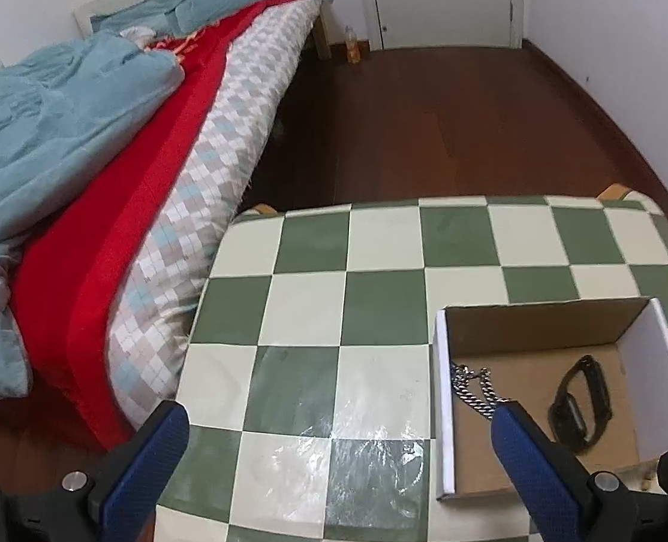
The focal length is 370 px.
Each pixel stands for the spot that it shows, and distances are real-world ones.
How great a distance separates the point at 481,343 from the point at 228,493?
231 mm

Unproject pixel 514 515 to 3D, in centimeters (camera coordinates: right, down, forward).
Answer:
(12.9, 17.2, 19.5)

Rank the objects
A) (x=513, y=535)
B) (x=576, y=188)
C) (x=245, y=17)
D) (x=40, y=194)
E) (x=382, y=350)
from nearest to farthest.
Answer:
(x=513, y=535)
(x=382, y=350)
(x=40, y=194)
(x=576, y=188)
(x=245, y=17)

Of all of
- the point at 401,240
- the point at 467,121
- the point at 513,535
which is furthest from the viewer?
the point at 467,121

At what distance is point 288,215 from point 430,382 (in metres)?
0.25

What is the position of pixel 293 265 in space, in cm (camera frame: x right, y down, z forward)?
(-4.1, -0.6, 37.5)

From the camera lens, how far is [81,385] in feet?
1.04

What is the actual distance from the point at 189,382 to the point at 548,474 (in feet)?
1.02

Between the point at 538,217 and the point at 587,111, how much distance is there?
4.628ft

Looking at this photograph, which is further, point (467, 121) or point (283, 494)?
point (467, 121)

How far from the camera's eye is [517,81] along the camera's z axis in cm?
147.2

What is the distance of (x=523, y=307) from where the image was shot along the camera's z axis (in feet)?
0.74

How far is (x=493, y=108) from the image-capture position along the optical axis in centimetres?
133.1

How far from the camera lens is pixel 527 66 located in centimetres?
158.8

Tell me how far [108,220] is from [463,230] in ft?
1.42

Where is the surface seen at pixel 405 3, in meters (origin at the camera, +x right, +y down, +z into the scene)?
(0.394, -1.520, 1.650)

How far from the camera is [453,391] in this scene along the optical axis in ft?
0.86

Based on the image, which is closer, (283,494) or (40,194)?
(283,494)

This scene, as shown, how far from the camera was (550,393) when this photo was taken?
0.803ft

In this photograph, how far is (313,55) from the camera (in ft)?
6.55

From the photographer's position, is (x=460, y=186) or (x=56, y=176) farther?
(x=460, y=186)

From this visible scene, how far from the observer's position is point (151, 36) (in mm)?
1389

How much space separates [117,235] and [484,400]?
433mm
